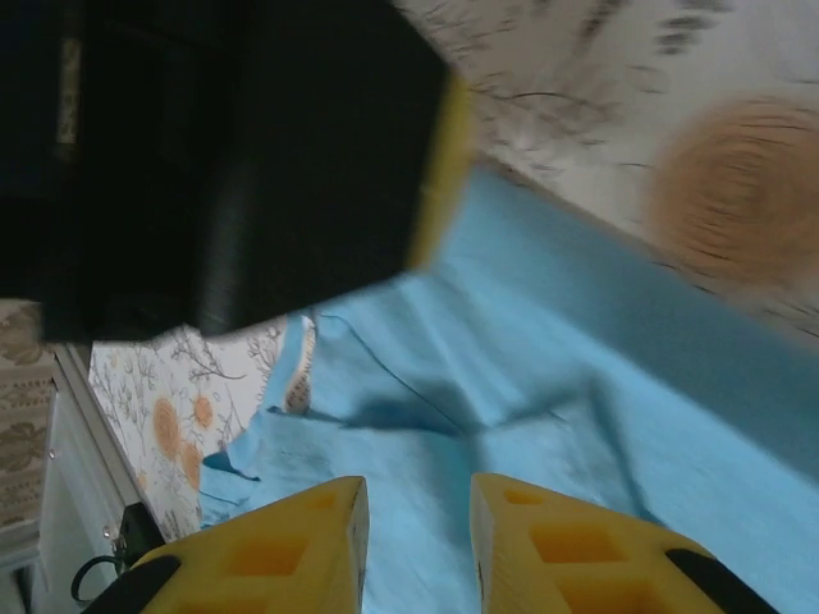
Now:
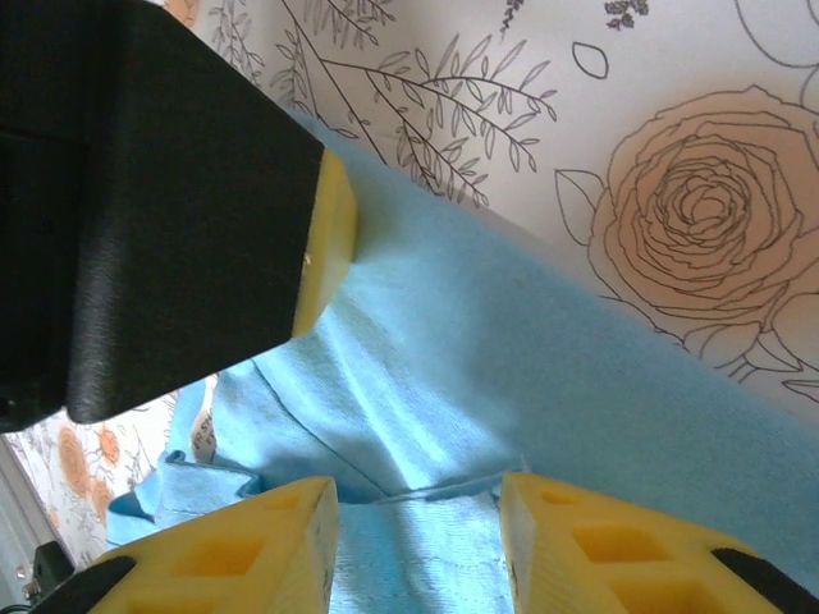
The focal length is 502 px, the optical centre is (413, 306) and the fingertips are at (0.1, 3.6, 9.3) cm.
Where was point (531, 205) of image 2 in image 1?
[595, 192]
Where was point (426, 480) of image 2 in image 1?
[497, 412]
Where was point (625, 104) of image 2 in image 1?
[674, 112]
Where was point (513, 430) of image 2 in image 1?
[574, 370]
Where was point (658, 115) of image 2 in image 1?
[700, 121]
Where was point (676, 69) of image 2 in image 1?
[716, 86]
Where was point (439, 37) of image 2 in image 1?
[526, 62]
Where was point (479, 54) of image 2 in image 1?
[558, 75]
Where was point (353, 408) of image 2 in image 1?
[438, 359]
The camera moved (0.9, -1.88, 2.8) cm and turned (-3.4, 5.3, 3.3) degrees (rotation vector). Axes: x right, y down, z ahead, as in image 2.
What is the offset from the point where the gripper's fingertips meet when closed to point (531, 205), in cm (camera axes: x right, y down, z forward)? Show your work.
In image 1: (595, 192)
Lens distortion: small
With the camera's turn undone = (595, 192) rotated by (3.4, -5.3, -3.3) degrees = (539, 155)
Shift in y = 155 − 205 = -50 px
Pixels from centre = 155 − 306 = -151 px
Depth = (focal length × move down − pixels from centre × move ahead) ÷ shift = (502 × (-1.88) − (-151) × 2.8) ÷ (-50) = (-943.76 − (-422.8)) ÷ (-50) = -520.96 ÷ (-50) = 10.4 cm
Right of the camera = (x − centre x) × depth ÷ focal length = (531 − 413) × 10.4 ÷ 502 = 2.4 cm
Down from the camera = (y − centre y) × depth ÷ focal length = (205 − 306) × 10.4 ÷ 502 = -2.1 cm
Offset = (right, down, depth) − fingertips = (2.4, -2.1, 10.4) − (0.1, 3.6, 9.3) = (2.3, -5.7, 1.1) cm
Would the fingertips close on that exact spot? no
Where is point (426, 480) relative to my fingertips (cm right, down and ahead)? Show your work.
In image 1: (497, 412)
Lens distortion: small
With the camera's turn undone = (497, 412) rotated by (3.4, -5.3, -3.3) degrees = (454, 377)
Shift in y = 377 − 480 = -103 px
Pixels from centre = 377 − 306 = 71 px
Depth = (focal length × move down − pixels from centre × move ahead) ÷ shift = (502 × (-1.88) − 71 × 2.8) ÷ (-103) = (-943.76 − 198.8) ÷ (-103) = -1142.56 ÷ (-103) = 11.1 cm
Right of the camera = (x − centre x) × depth ÷ focal length = (426 − 413) × 11.1 ÷ 502 = 0.3 cm
Down from the camera = (y − centre y) × depth ÷ focal length = (480 − 306) × 11.1 ÷ 502 = 3.8 cm
Offset = (right, down, depth) − fingertips = (0.3, 3.8, 11.1) − (0.1, 3.6, 9.3) = (0.2, 0.2, 1.8) cm
Would the fingertips close on that exact spot? maybe
